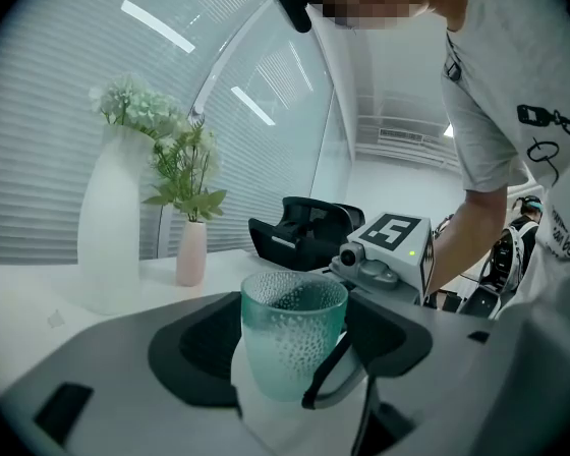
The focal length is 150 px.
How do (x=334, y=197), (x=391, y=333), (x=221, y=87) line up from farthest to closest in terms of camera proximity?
(x=334, y=197) → (x=221, y=87) → (x=391, y=333)

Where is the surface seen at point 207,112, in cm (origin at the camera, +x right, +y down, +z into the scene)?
(-26.2, -37.6, 40.3)

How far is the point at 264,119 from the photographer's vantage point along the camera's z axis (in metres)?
0.630

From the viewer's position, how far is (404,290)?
0.330 ft

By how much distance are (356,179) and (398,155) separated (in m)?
1.126

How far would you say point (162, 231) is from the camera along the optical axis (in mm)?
377

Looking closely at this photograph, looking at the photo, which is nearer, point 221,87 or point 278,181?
point 221,87

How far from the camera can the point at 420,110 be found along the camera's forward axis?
177.2 centimetres

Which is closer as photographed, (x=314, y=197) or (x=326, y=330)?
(x=326, y=330)

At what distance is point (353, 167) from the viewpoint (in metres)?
3.297

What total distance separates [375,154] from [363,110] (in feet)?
3.423

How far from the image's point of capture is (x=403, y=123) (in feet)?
7.333

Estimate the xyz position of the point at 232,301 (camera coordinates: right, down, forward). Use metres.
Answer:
(-0.029, 0.041, 0.079)

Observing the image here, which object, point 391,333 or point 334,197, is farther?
point 334,197

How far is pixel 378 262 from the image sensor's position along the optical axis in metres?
0.125

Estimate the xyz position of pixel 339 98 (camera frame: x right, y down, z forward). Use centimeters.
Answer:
(62.1, -153.6, 140.1)

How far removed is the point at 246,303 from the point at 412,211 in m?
3.863

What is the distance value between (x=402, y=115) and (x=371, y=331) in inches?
150.01

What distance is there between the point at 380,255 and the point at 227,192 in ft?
1.901

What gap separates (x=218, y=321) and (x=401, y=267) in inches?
5.13

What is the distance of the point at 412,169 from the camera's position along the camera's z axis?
277.5 centimetres

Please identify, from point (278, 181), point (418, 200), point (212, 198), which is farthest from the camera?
point (418, 200)

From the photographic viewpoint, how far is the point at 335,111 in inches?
57.00
